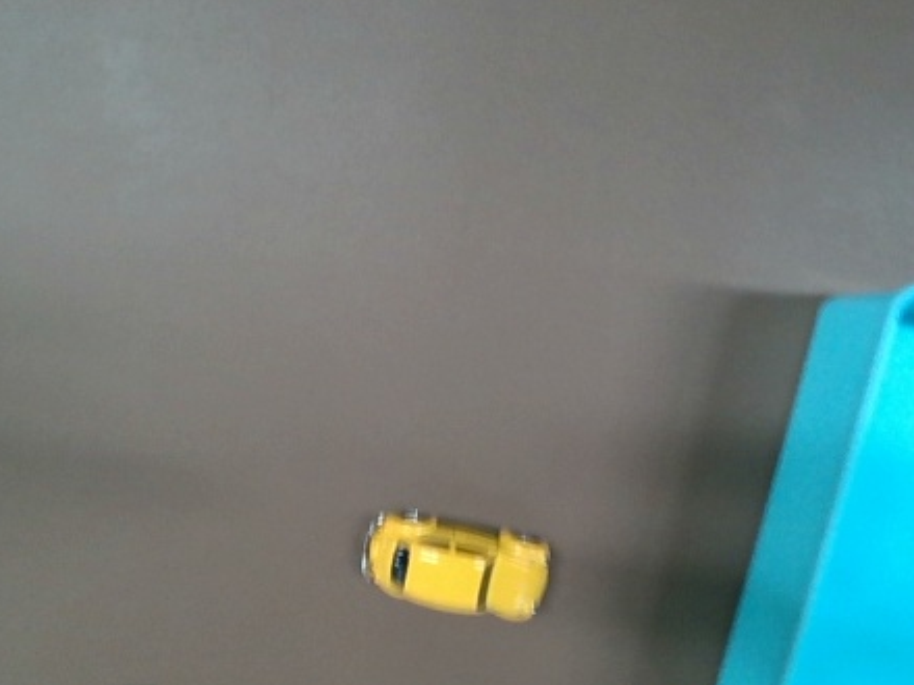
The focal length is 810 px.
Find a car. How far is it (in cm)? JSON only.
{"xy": [443, 563], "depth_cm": 45.2}
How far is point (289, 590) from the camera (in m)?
0.497
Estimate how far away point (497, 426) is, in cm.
47.1
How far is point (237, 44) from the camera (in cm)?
43.2
